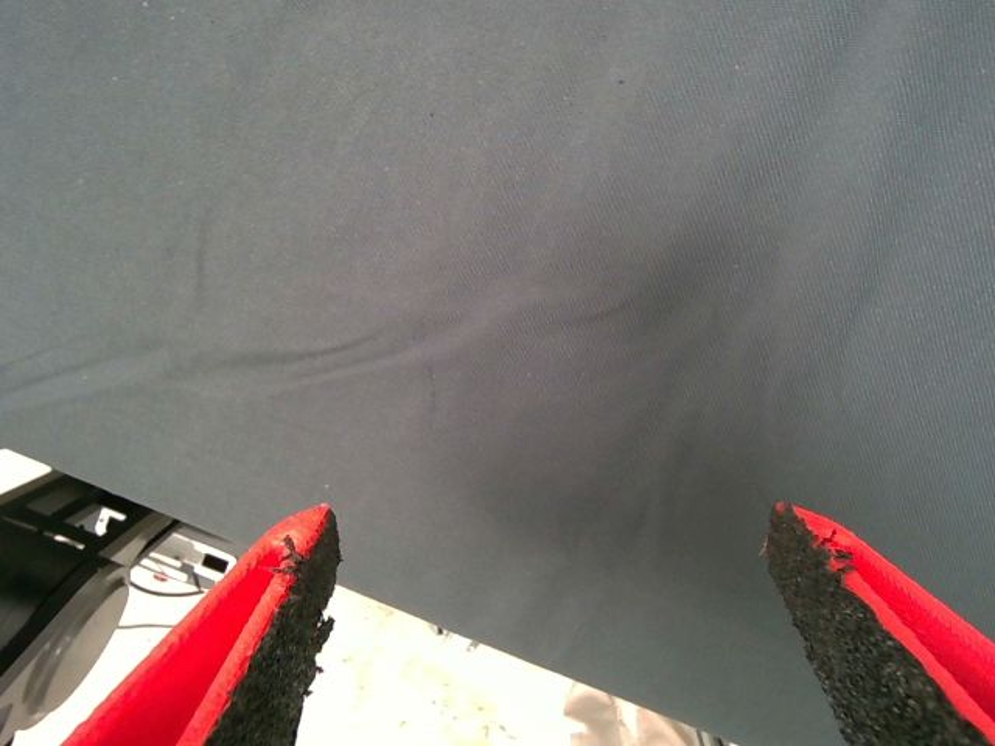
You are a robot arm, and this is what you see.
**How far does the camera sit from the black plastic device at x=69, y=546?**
47 cm from the camera.

